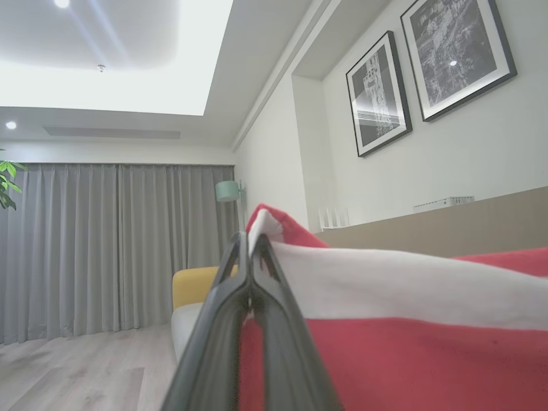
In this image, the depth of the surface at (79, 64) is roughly 2.2 m.
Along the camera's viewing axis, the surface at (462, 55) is 1.3 m out.
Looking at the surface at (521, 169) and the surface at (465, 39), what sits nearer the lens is the surface at (521, 169).
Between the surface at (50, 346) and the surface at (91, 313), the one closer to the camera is the surface at (50, 346).
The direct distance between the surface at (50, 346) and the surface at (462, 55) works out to 3.8 m.
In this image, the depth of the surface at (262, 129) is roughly 2.9 m.
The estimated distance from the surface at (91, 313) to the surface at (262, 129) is 2.8 m.
